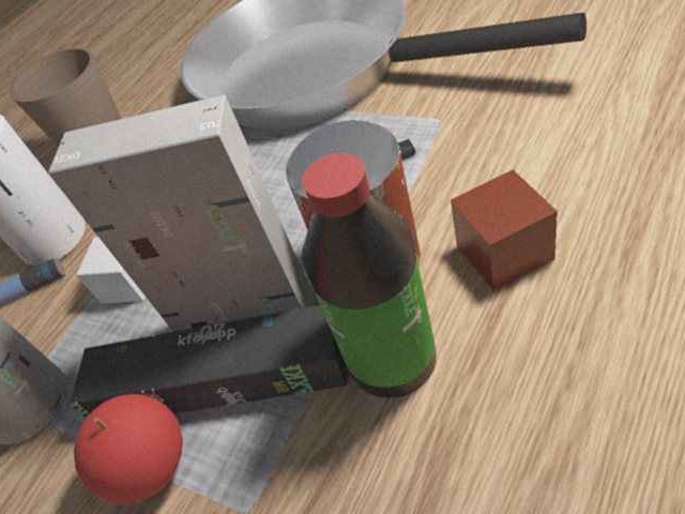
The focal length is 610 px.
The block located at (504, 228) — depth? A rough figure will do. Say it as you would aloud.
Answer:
Forty centimetres.
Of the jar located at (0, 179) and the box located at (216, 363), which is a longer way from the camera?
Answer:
The jar.
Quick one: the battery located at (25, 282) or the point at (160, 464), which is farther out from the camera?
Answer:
The battery located at (25, 282).
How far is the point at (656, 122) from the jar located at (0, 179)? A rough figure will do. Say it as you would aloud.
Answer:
Fifty-two centimetres.
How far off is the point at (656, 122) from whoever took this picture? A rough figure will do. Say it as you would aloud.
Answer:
Forty-nine centimetres.
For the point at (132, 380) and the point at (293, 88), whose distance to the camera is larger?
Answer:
The point at (293, 88).
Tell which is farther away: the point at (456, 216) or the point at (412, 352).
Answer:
The point at (456, 216).
